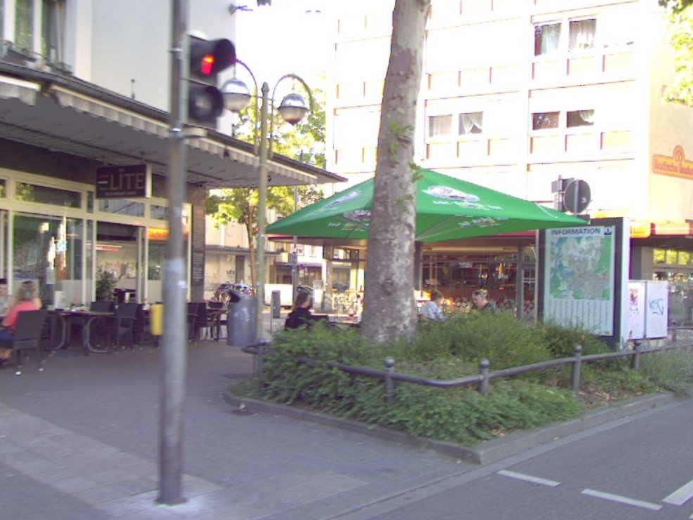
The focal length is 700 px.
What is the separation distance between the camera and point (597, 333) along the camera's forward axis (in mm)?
11832

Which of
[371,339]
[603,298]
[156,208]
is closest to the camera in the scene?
[371,339]

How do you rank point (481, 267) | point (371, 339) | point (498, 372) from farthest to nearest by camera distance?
point (481, 267) → point (371, 339) → point (498, 372)

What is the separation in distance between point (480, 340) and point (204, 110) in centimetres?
477

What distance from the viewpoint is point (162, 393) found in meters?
8.04

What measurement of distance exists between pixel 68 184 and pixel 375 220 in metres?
6.63

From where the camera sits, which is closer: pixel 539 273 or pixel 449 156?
pixel 539 273

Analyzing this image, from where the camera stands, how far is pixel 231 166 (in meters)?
15.1

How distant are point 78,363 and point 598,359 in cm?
753

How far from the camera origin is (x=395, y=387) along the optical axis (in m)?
6.64

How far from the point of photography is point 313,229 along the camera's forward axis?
1335 cm

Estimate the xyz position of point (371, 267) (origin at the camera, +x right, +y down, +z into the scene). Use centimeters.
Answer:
(29, 9, 889)

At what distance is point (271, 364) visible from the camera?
761 cm

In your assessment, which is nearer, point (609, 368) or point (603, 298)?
point (609, 368)

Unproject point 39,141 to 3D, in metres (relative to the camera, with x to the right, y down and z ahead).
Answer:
(-5.32, -1.99, 11.60)

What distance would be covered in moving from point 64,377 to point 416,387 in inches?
198

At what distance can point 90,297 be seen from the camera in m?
14.9

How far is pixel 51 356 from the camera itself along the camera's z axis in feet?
35.1

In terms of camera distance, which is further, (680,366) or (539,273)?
(539,273)

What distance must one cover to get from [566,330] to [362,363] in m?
4.17

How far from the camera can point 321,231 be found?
44.3 feet

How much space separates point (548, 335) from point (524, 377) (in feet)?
8.89

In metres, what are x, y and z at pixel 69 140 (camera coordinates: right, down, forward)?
(-4.69, -1.95, 11.37)
